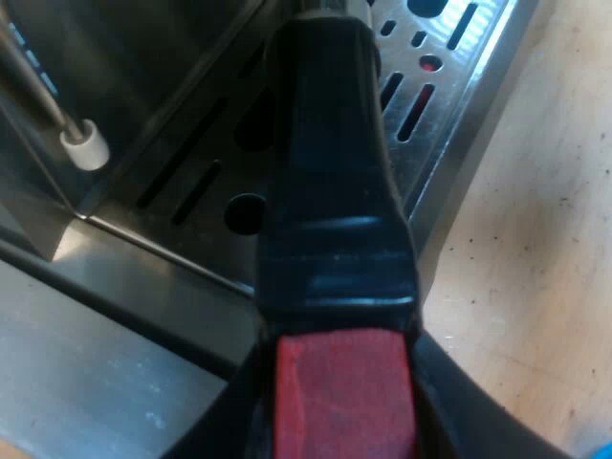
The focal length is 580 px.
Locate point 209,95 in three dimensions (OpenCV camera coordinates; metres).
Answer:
(-0.046, -0.066, 0.257)

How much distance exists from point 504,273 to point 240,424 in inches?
8.70

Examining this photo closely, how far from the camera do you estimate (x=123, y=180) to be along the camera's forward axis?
23.3 cm

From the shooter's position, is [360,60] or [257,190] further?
[257,190]

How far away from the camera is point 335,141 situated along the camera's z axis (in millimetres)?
106

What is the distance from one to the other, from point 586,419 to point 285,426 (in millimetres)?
210

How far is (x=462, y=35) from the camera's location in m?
0.28

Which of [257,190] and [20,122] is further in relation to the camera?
[257,190]

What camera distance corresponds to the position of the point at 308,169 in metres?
0.10

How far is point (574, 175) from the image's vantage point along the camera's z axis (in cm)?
31.1

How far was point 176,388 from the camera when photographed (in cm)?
20.0

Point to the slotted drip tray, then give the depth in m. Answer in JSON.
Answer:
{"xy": [483, 72], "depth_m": 0.270}

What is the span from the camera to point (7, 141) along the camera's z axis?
183 millimetres

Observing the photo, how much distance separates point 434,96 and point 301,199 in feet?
0.59

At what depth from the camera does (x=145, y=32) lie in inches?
8.71

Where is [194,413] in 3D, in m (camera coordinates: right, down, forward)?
(-0.018, 0.025, 0.086)

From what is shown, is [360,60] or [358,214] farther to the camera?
[360,60]

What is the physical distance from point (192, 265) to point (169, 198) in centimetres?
3.1
